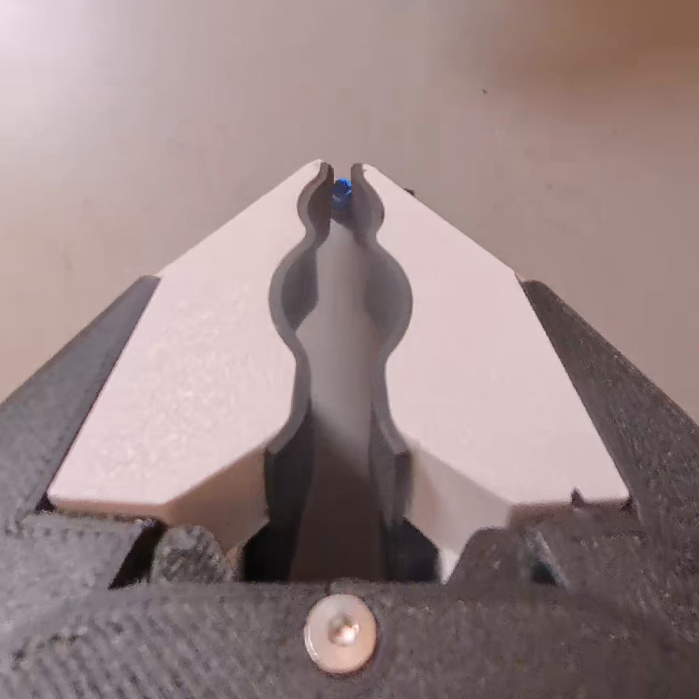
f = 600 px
(1) How far away does the surface at 306,552 sit from the point where this was shot?
Solution: 15.1 cm
(2) How much extra depth does the surface at 62,98 have over the surface at 580,452?
Solution: 8.1 cm
(3) Please determine how far apart the surface at 589,539 and the surface at 661,509 are.
Solution: 0.9 cm
(4) Distance from camera to the surface at 305,84 minus distance to the surface at 17,653: what is it?
Solution: 10.5 cm
(5) Based on this photo, what's the distance between the surface at 580,452 and the surface at 306,552?
Solution: 9.2 cm
(6) From the camera's point of view, is the surface at 589,539 more than 14 cm away? True or false?
Solution: false
(7) Based on this photo, what's the distance between the surface at 62,98 and the surface at 305,84?
Solution: 6.8 cm
(8) How far away from the viewer does the surface at 661,509 sit?
Solution: 6.9 cm
